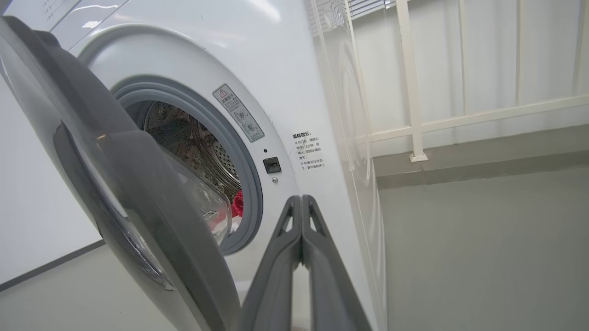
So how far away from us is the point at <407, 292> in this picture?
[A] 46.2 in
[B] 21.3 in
[B]
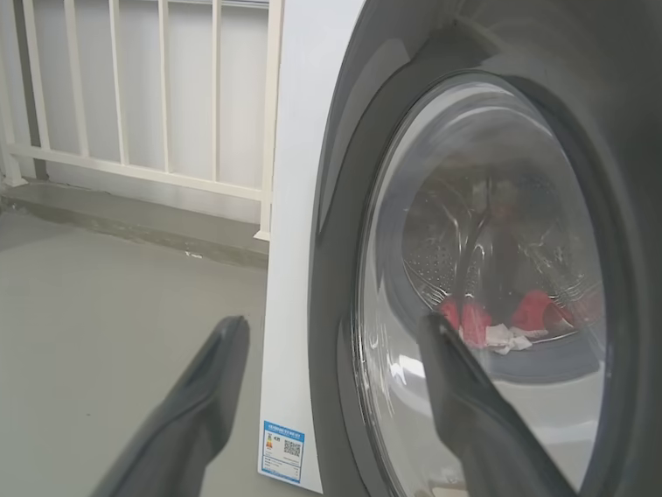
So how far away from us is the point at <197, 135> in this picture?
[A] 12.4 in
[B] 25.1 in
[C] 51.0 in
[C]
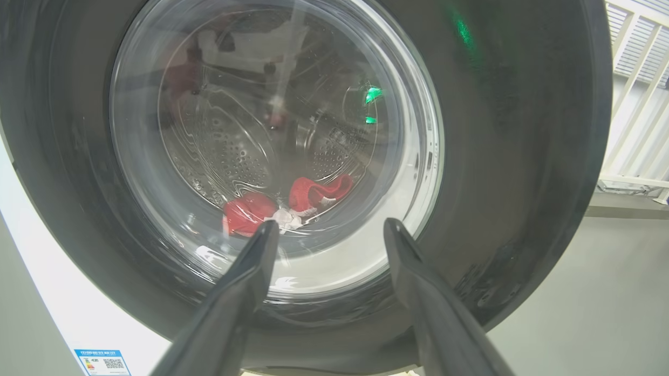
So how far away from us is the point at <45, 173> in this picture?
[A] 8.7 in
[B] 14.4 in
[A]
